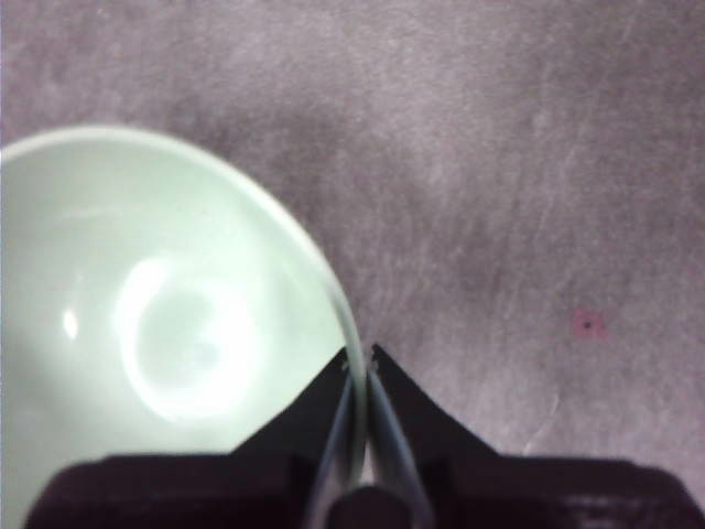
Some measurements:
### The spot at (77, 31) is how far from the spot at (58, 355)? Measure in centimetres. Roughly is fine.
Looks like 14 cm.

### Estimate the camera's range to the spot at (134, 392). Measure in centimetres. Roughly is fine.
I'd say 16 cm.

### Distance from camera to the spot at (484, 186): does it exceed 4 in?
yes

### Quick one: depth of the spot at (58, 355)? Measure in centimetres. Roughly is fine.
Roughly 16 cm.

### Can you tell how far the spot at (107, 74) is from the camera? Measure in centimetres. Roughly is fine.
About 20 cm.

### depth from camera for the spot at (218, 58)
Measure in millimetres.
Its depth is about 194 mm.

